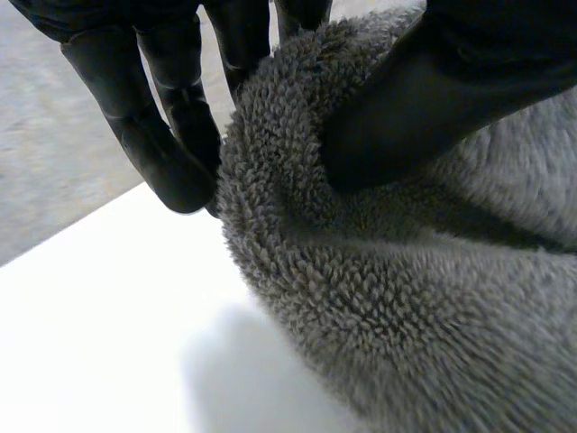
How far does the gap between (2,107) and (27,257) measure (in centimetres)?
18.9

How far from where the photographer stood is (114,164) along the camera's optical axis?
52.3 cm

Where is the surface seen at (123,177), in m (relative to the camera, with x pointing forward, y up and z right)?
(0.534, 0.064, -0.251)

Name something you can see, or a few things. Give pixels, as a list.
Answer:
- towel (388,299)

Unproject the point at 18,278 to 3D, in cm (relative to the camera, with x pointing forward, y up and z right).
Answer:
(40.5, -6.8, -31.3)

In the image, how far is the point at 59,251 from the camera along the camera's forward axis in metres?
0.43

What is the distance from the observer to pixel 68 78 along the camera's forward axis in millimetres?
464

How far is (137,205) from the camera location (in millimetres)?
463

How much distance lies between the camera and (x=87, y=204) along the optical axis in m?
0.51

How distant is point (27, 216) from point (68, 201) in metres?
0.05

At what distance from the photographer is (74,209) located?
1.655ft

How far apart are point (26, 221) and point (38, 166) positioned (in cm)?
7.7

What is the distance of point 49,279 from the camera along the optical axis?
1.216 feet

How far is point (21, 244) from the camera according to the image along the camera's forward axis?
0.47m
